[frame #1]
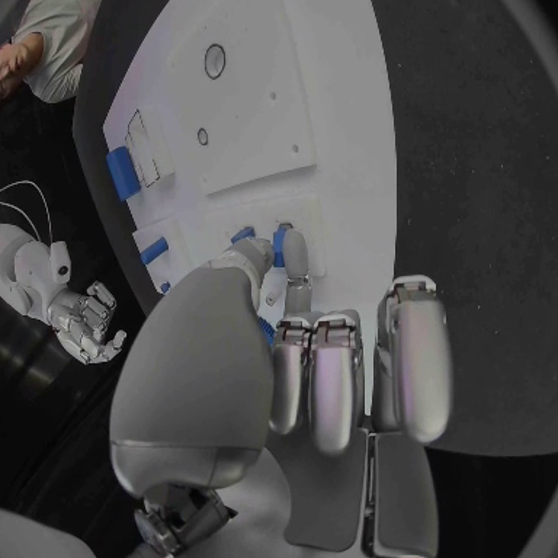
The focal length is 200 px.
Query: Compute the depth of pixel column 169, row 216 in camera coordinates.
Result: 0.221 m
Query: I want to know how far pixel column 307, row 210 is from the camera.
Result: 0.137 m
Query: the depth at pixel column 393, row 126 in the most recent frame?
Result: 0.093 m
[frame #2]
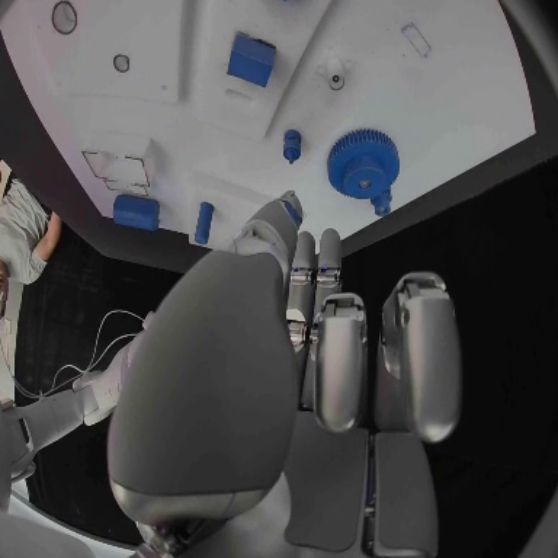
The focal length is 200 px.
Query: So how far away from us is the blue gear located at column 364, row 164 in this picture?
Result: 0.130 m
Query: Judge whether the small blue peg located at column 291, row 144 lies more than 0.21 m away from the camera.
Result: No
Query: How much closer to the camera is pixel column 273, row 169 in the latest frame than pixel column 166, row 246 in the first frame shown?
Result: 0.054 m
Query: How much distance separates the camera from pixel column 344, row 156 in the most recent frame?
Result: 0.135 m
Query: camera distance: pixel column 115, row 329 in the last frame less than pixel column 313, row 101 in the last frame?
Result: No
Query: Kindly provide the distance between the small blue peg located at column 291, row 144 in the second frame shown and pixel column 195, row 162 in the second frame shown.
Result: 0.093 m
